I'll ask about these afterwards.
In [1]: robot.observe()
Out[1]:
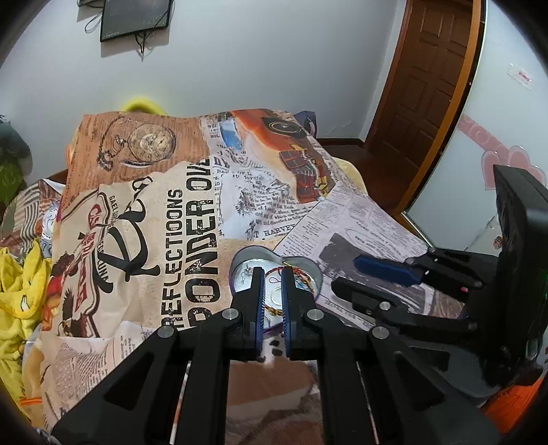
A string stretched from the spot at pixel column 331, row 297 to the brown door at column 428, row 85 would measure 194.3 cm.
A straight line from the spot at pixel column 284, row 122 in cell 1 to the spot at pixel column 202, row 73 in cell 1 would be 78.2 cm long.
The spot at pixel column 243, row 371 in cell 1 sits 15.2 cm from the camera.
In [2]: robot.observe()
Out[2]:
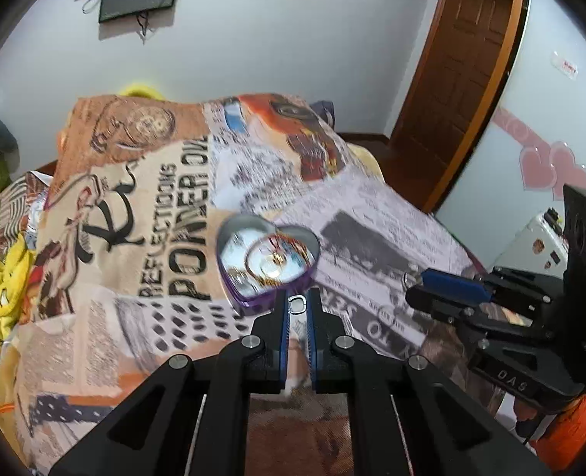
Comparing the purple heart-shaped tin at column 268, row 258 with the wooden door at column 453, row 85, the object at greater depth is the wooden door.
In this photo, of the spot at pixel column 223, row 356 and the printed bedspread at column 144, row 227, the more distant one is the printed bedspread at column 144, row 227.
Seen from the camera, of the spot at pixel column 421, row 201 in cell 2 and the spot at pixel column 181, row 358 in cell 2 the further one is the spot at pixel column 421, row 201 in cell 2.
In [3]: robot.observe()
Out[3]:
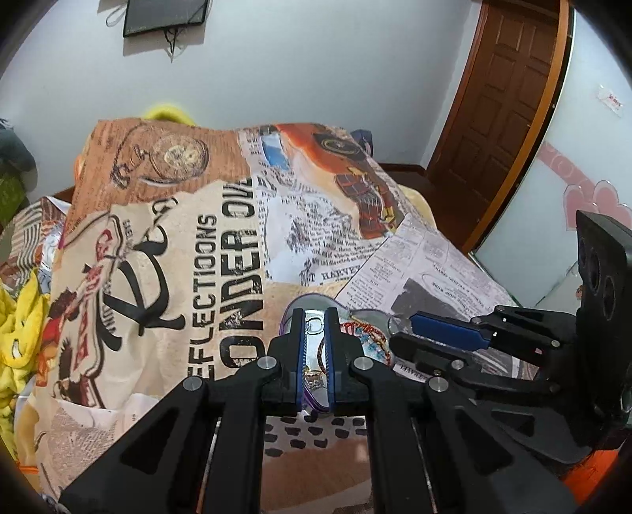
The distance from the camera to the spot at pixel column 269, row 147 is 59.4 cm.
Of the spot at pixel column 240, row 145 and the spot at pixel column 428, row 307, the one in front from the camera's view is the spot at pixel column 428, row 307.
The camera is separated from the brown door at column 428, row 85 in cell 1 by 112.9 cm.
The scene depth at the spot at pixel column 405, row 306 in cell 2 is 21.3 cm.
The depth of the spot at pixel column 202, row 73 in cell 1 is 98.5 cm.
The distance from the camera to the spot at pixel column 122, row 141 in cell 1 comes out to 38.5 cm.
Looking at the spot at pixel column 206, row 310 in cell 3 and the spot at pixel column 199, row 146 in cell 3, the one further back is the spot at pixel column 199, row 146 in cell 3.
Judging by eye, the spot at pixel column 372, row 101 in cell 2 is 167.4 cm from the camera.
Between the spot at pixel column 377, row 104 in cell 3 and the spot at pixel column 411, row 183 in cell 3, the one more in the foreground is the spot at pixel column 377, row 104 in cell 3.
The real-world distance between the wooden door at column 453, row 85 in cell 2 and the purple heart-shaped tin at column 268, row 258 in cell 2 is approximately 197.9 cm.
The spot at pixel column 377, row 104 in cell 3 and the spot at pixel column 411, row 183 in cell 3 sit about 74.6 cm from each other.
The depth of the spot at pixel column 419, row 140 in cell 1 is 140.6 cm.
